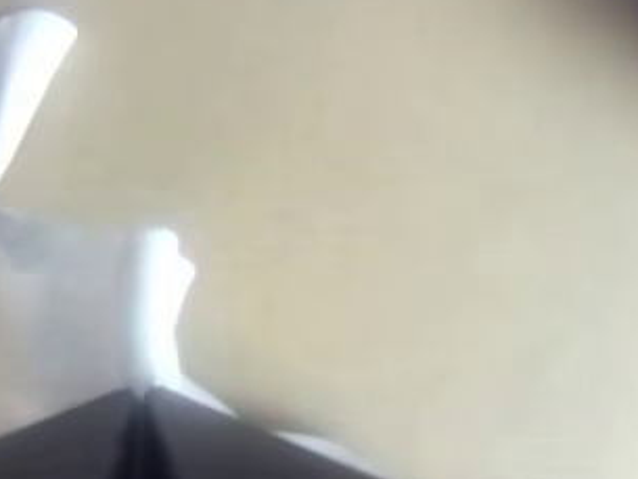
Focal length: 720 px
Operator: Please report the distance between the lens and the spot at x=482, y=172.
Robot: 31.3cm
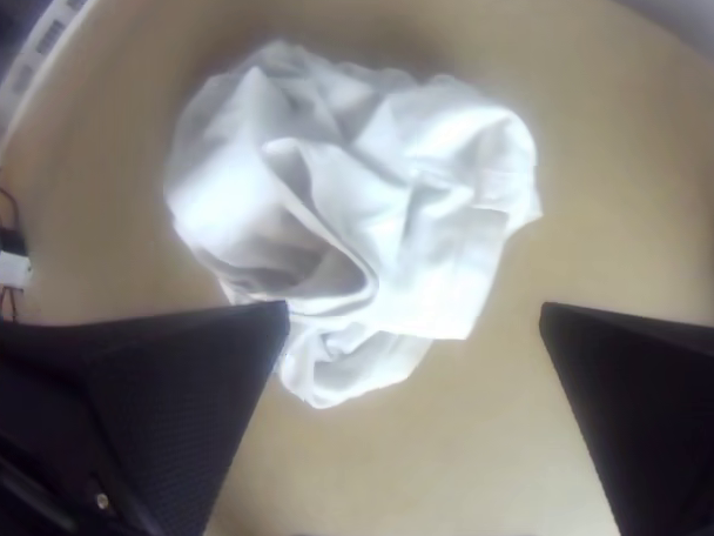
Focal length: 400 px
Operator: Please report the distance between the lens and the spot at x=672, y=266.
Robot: 23.2cm
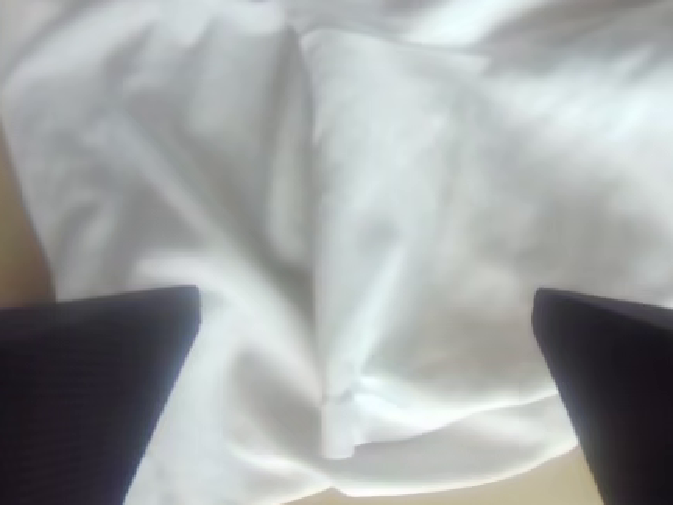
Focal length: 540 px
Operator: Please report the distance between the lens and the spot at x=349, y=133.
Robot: 23.3cm
